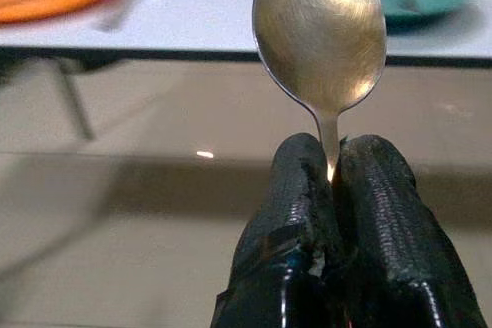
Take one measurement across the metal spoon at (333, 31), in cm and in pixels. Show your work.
Actual size ≈ 3.7 cm
Opposite edges: (271, 74), (380, 1)
Apparent size = √((380 − 271)² + (74 − 1)²) = 131 px
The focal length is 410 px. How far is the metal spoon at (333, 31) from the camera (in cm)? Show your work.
Depth = focal length × actual size / apparent size = 410 × 3.7 / 131 = 11.6 cm
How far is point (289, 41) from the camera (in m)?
0.109
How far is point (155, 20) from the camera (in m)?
0.451
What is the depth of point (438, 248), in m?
0.061
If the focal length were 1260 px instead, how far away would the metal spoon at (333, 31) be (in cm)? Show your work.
Depth = focal length × actual size / apparent size = 1260 × 3.7 / 131 = 35.6 cm
